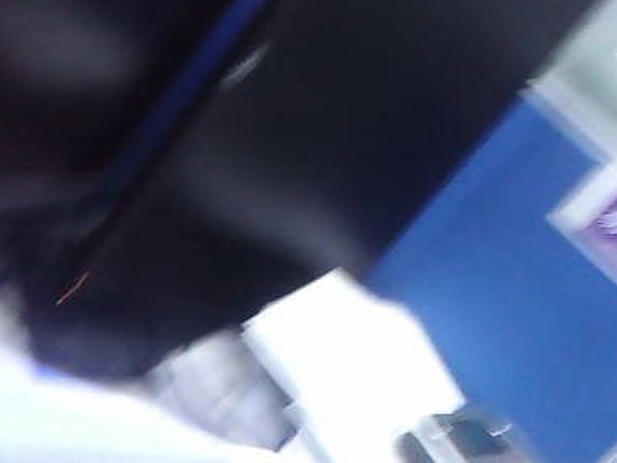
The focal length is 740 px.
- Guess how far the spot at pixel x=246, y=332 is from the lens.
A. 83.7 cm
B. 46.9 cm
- A. 83.7 cm
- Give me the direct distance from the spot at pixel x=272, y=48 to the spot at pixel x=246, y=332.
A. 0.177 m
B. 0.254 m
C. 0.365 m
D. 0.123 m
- C. 0.365 m
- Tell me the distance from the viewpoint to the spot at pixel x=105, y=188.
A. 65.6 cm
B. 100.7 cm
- A. 65.6 cm
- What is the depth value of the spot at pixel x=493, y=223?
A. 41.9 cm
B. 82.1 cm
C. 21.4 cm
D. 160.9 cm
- B. 82.1 cm
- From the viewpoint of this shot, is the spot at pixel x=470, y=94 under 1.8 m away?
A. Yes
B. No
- A. Yes
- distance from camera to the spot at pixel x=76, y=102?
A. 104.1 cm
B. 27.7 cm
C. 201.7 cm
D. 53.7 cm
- D. 53.7 cm
